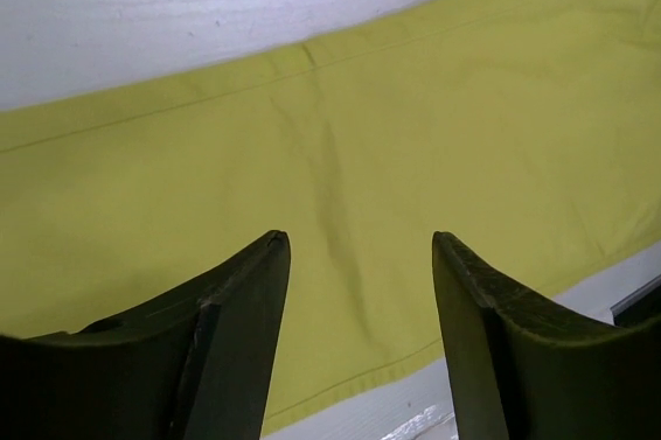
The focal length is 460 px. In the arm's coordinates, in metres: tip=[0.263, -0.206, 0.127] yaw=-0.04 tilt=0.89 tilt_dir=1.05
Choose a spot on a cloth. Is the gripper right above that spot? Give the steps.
Cloth: pixel (549, 113)
Going straight down, the gripper lands at: (262, 198)
Gap right in the picture ~ 0.228 m
Gap up in the picture ~ 0.048 m
Picture right, in the arm's axes = (cos(yaw), sin(yaw)) = (cos(-0.04), sin(-0.04)) = (0.999, -0.040)
Picture up, in the arm's axes = (-sin(yaw), cos(yaw)) = (0.040, 0.999)
Move = gap right * picture right + gap up * picture up = 0.228 * (0.999, -0.040) + 0.048 * (0.040, 0.999) = (0.230, 0.039) m
Goal = tip + move = (0.263, -0.206) + (0.230, 0.039) = (0.493, -0.167) m
Length of the move = sqrt(0.230**2 + 0.039**2) = 0.233 m
Lined up (within 0.02 m)? 0.233 >= 0.02, so no
